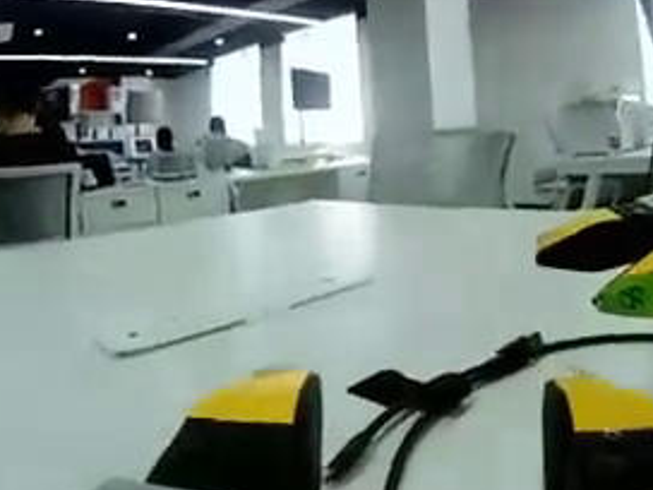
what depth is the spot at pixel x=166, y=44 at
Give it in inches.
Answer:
244 in
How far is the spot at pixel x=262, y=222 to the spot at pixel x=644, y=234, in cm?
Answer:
85 cm
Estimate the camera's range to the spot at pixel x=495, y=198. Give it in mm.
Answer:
2352 mm
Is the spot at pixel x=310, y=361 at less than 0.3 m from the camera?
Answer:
no
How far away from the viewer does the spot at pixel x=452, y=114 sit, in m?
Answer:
4.13 m
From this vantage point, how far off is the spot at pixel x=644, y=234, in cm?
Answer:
21 cm
